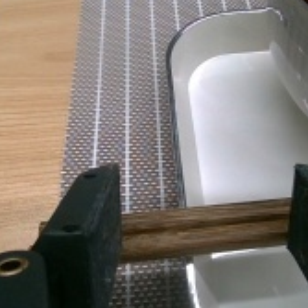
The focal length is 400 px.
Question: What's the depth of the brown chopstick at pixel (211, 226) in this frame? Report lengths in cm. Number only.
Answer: 11.3

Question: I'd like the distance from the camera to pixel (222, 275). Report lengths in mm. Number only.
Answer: 125

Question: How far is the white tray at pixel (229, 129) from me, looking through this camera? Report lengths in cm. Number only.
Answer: 16.0

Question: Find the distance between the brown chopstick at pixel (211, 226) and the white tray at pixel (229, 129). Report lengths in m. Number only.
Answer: 0.058

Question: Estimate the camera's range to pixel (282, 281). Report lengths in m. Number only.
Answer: 0.123

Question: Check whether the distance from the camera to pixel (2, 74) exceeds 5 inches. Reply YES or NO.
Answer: YES

